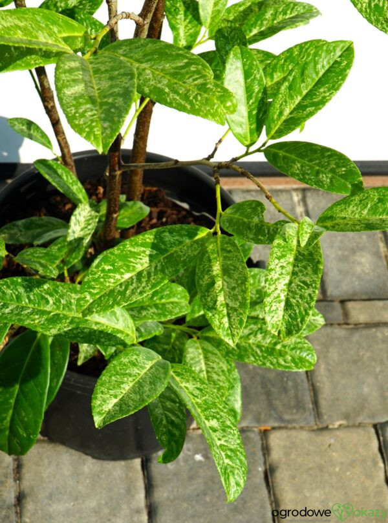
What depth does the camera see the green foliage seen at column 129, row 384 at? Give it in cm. That's 87.3 centimetres.
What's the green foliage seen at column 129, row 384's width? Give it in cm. Maybe 5.4 centimetres.
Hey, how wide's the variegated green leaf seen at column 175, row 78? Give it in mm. 47 millimetres wide.
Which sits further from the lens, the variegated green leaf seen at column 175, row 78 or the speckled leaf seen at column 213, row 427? The speckled leaf is deeper.
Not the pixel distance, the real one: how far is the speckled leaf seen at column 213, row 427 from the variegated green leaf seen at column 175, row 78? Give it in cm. ~35.0 centimetres
